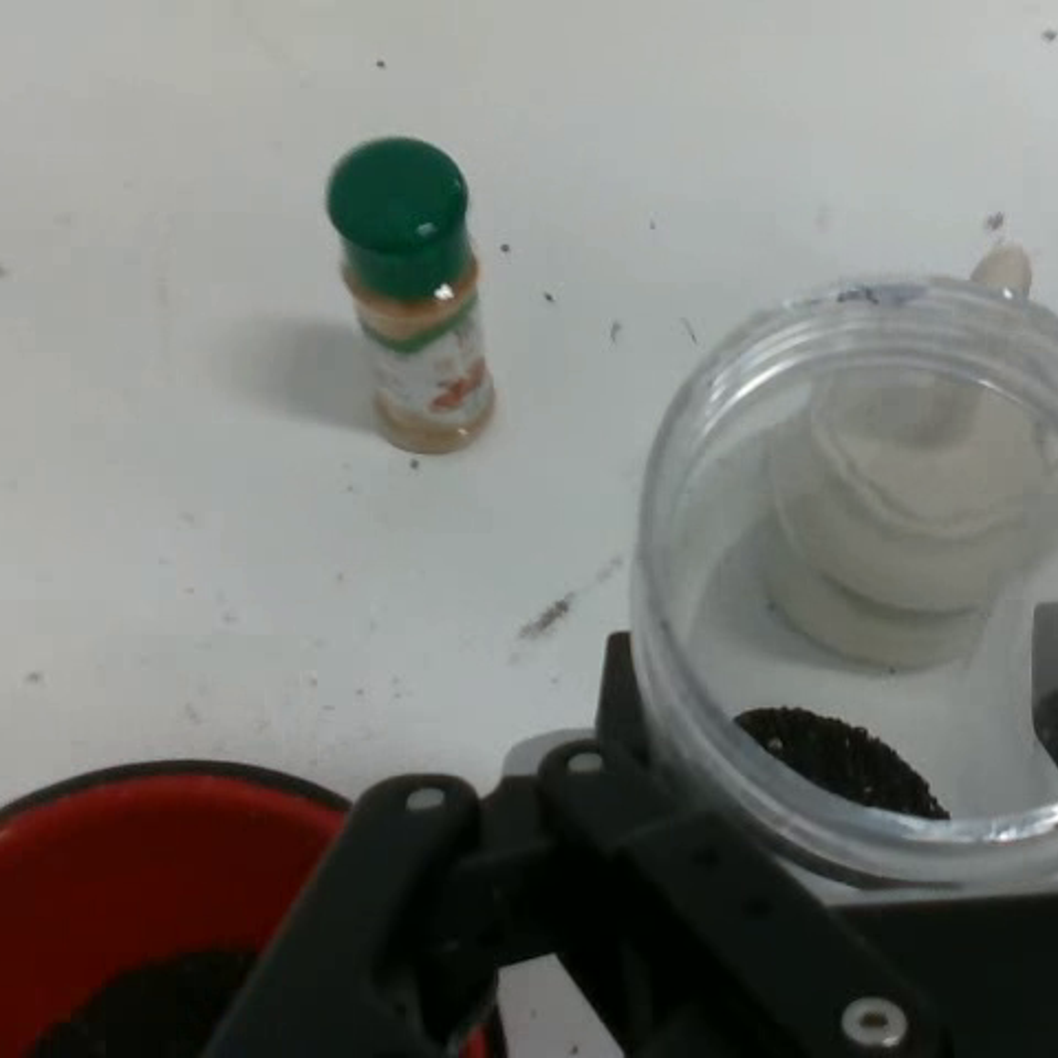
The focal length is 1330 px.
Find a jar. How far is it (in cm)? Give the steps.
Pixel: (397, 197)
Endpoints: (356, 303), (477, 287)
Apparent size = √((477 − 356)² + (303 − 287)²) = 122 px
True size ≈ 3.3 cm
Distance from the camera = focal length × true size ÷ apparent size = 1330 × 3.3 ÷ 122 = 36.0 cm
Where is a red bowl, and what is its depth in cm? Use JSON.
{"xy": [117, 869], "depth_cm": 32.3}
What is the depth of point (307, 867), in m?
0.321
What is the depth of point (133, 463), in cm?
41.8
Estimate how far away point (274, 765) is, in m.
0.376
